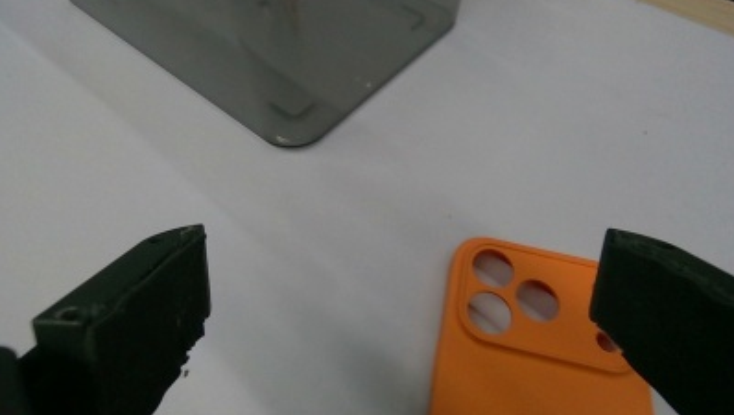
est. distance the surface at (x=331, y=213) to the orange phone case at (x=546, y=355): 106 mm
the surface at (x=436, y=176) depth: 202 mm
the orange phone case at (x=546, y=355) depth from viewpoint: 147 mm
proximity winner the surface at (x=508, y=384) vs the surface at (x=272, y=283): the surface at (x=508, y=384)
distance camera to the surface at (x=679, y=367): 70 mm
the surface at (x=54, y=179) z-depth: 193 mm
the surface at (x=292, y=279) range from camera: 171 mm
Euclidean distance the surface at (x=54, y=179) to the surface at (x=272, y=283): 125 mm
